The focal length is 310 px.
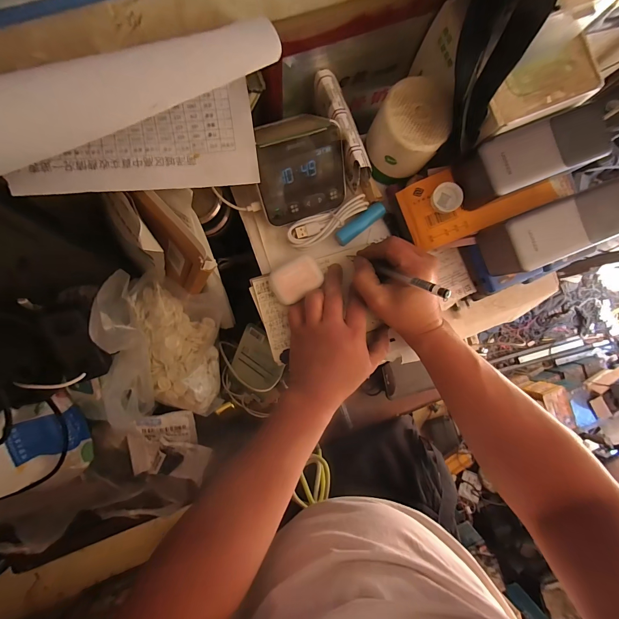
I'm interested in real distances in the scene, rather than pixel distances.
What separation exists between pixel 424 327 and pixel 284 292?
0.506 feet

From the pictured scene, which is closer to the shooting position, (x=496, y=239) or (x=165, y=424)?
(x=496, y=239)

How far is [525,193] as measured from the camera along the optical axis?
0.337 m

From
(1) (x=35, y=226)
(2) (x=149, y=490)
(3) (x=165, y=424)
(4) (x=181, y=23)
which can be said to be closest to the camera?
(4) (x=181, y=23)

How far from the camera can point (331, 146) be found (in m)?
0.311

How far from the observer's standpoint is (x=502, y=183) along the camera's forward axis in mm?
286

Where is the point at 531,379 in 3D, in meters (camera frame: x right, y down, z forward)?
(0.925, 0.291, 1.271)

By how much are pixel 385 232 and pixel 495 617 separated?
37.3 centimetres

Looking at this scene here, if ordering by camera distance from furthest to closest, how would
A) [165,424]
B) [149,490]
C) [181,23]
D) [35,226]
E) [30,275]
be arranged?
[149,490], [165,424], [30,275], [35,226], [181,23]

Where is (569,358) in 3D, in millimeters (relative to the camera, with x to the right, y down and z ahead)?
(1103, 207, 1294)

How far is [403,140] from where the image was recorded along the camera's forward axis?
0.291m

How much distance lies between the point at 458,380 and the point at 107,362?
429 mm

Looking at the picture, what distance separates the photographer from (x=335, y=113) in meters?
0.302

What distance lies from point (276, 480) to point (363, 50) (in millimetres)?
428

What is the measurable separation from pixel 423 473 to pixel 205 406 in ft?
1.172

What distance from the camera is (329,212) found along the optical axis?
359 mm

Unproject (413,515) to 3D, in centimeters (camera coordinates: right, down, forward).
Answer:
(12.0, 23.8, 35.3)

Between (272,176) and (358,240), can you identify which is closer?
(272,176)

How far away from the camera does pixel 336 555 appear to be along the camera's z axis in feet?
0.893

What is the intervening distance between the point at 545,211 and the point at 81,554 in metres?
1.757

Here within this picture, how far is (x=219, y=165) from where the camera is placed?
0.938 ft

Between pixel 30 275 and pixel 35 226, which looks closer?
pixel 35 226

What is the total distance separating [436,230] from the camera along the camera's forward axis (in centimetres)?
33.6
